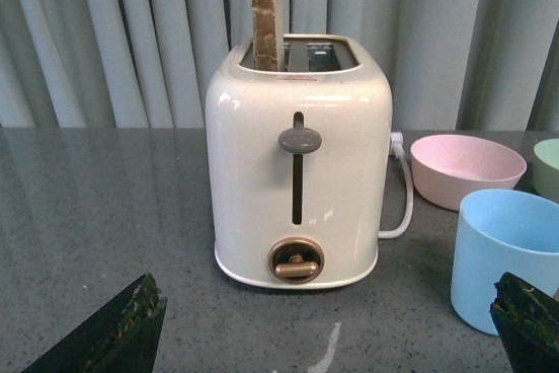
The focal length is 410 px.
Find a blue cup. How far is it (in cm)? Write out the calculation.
Pixel: (520, 233)
Edges: (461, 317), (541, 198)
Span in the image = √((541 − 461)² + (317 − 198)²) = 143 px
True span ≈ 10.2 cm
Depth = focal length × true span / span in the image = 410 × 10.2 / 143 = 29.2 cm
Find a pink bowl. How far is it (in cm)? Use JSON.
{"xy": [454, 165], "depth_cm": 48.8}
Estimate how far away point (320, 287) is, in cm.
29.9
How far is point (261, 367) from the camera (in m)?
0.256
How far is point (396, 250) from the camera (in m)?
0.360
